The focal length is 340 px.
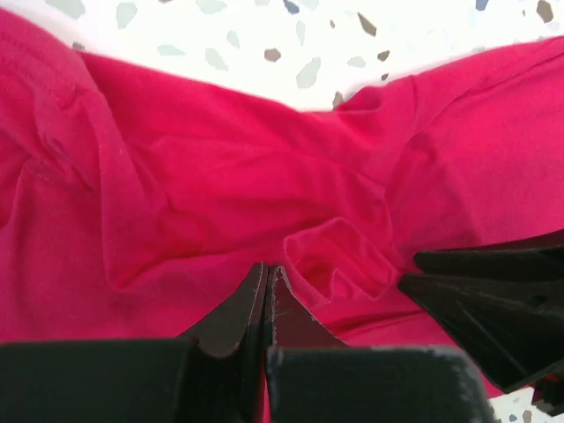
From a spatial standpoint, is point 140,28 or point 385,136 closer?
point 140,28

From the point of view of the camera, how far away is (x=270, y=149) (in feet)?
0.644

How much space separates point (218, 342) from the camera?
0.071 m

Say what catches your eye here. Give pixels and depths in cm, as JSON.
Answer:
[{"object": "crimson-pink t-shirt", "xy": [177, 203], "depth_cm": 17.8}]

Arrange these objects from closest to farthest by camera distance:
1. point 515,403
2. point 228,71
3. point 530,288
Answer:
point 530,288
point 228,71
point 515,403

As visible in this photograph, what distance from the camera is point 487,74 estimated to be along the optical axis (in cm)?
24.8

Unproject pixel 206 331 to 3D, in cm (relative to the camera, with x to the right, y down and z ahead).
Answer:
(-1.8, 2.7, 7.8)

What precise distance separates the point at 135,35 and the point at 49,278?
0.130 metres

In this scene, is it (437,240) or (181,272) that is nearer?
(181,272)

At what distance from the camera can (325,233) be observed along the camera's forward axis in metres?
0.210

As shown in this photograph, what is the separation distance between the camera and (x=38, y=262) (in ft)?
0.542

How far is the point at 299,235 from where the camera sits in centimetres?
20.0

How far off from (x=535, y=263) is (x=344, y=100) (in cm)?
14.6

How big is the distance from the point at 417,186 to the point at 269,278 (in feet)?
0.537

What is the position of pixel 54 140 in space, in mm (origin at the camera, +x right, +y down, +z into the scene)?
(-92, -29, 134)

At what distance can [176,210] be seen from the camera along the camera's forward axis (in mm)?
179

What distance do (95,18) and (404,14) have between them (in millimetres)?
191

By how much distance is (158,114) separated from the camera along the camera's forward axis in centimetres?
17.7
